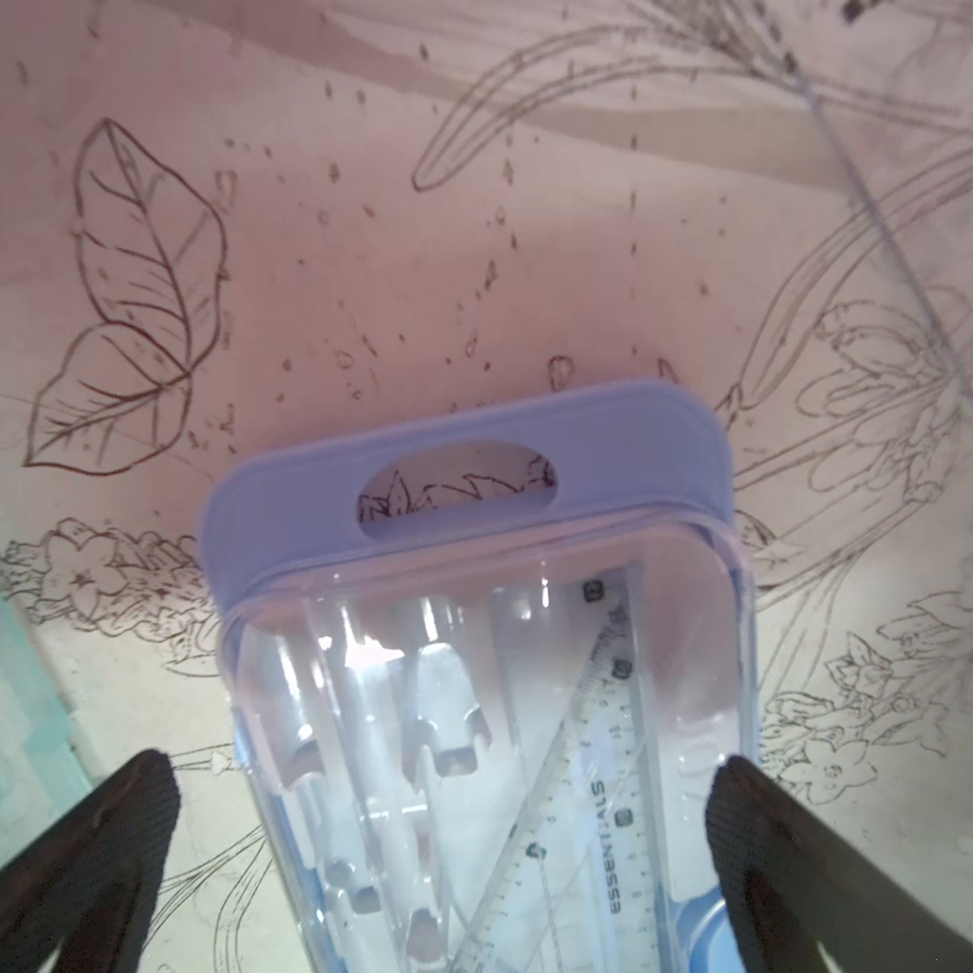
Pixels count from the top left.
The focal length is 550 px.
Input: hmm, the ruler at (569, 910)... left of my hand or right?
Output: Right, that's it.
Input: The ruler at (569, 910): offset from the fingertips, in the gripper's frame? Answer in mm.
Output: It's 28mm to the right, 50mm down and 7mm forward.
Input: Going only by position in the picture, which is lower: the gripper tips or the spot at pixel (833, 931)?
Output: In the picture, the spot at pixel (833, 931) appears lower than the gripper tips.
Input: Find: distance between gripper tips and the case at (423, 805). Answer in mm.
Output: It measures 22mm.
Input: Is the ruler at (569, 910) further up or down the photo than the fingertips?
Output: In the photo, the ruler at (569, 910) appears further down.
